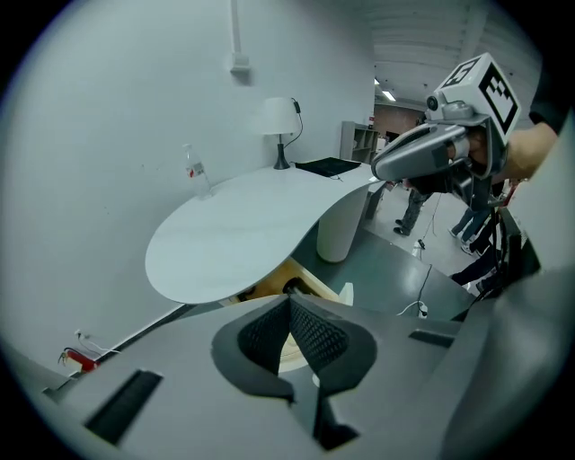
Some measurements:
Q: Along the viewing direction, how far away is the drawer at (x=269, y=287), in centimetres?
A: Looks like 46.3 centimetres.
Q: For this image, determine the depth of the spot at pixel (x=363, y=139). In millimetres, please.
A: Roughly 1210 millimetres.
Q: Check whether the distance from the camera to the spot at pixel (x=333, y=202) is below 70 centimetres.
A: Yep
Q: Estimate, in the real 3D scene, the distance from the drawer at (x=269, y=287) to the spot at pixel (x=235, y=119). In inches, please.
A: Looks like 30.2 inches.
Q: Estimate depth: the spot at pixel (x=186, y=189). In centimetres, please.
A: Around 53.9 centimetres.
